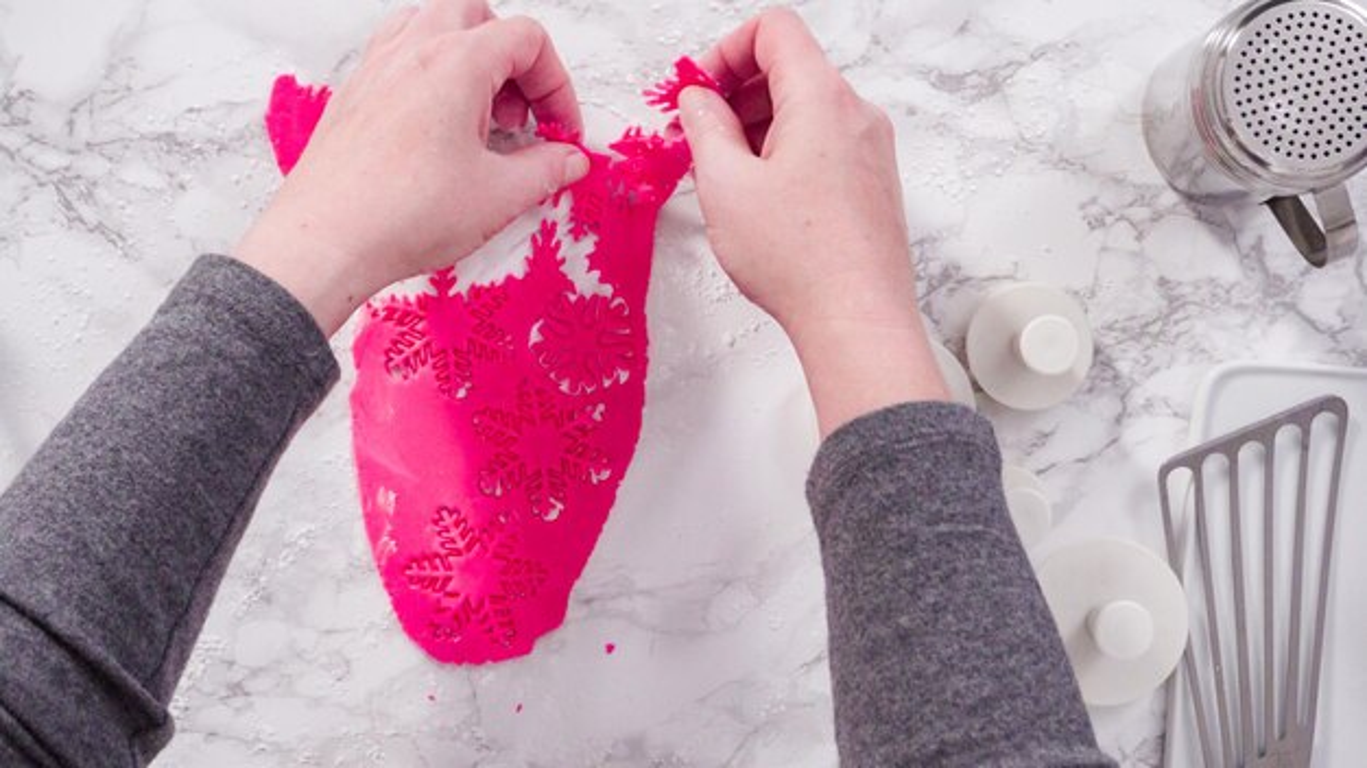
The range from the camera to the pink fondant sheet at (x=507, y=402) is 0.782 m.
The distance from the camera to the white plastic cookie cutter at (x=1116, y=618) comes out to 0.729 m.
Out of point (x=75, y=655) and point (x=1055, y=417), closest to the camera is point (x=75, y=655).
